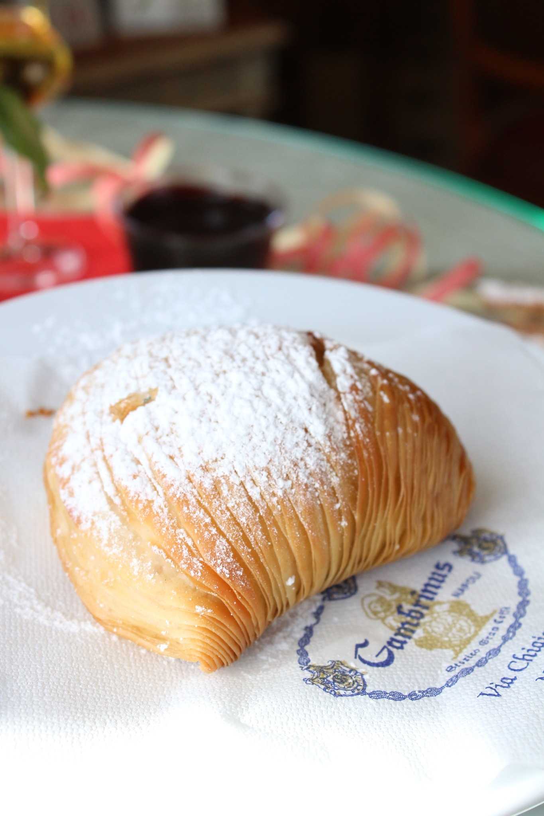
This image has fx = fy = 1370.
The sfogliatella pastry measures 10.5 centimetres across.
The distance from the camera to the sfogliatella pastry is 34.1 centimetres.
